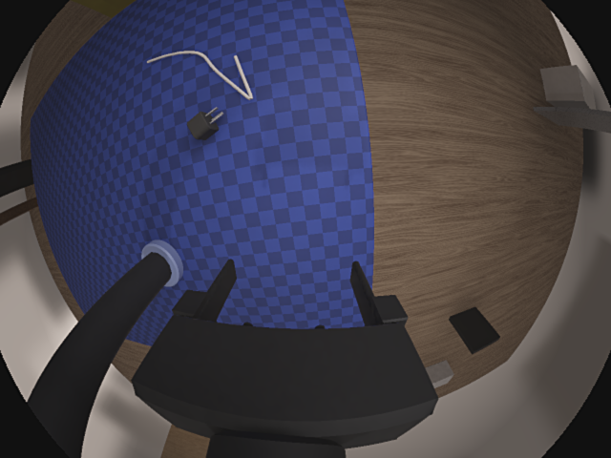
[request] Depth reading at the charger at (203, 124)? [m] Answer in a sentence.
[reply] The distance between the lens and the charger at (203, 124) is 0.204 m.
[request] What's the depth to the spot at (106, 202)? [m] Answer in a sentence.
[reply] Measured from the camera, the spot at (106, 202) is 0.270 m away.
[request] Can you see whether the spot at (375, 54) or the spot at (205, 111) is farther from the camera? Answer in a sentence.
[reply] Comparing the spot at (375, 54) with the spot at (205, 111), the object at greater depth is the spot at (375, 54).
[request] Between the spot at (330, 260) and the spot at (415, 327), which is nearer the lens? Answer in a sentence.
[reply] Between the spot at (415, 327) and the spot at (330, 260), the one closer to the camera is the spot at (330, 260).
